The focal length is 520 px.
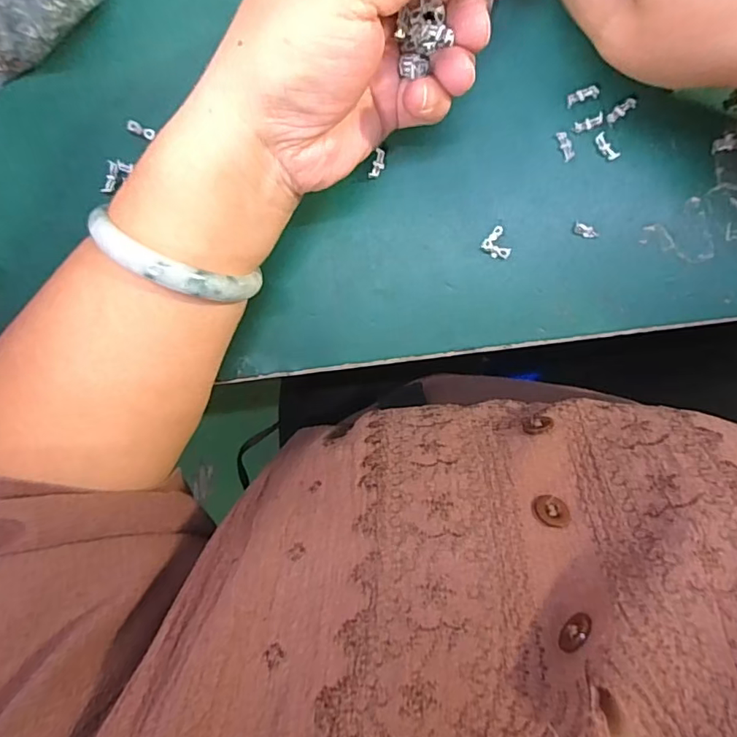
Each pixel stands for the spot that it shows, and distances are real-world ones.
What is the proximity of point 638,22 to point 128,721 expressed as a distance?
0.270 meters

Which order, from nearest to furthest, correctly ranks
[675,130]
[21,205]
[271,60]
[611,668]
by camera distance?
[611,668] < [271,60] < [675,130] < [21,205]

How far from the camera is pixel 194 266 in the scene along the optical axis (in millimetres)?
194

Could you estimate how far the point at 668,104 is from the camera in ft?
0.746

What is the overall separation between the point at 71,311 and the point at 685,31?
0.236 meters

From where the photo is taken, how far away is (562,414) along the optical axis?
22.3cm

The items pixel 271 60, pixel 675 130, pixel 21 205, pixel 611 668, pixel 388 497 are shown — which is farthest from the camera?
pixel 21 205

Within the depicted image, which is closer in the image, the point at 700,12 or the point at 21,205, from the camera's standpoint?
the point at 700,12

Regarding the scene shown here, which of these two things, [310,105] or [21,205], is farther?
[21,205]

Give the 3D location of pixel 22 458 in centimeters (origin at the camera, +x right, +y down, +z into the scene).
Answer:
(-13.5, 3.5, 20.4)

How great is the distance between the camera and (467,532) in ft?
0.588

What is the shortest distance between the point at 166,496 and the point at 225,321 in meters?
0.084

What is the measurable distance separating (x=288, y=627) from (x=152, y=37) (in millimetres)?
268

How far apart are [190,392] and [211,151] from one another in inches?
4.00

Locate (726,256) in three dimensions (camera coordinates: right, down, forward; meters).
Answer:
(0.159, -0.050, 0.232)

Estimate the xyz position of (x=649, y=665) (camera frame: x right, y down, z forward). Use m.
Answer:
(0.077, 0.081, 0.143)

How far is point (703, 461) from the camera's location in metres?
0.192

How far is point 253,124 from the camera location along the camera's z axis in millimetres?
176

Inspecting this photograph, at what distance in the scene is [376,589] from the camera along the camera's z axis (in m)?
0.167

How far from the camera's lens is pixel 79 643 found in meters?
0.171

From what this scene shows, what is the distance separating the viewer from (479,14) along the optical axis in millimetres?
185

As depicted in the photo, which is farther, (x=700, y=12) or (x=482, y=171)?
(x=482, y=171)

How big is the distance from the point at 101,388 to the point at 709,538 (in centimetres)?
22.1
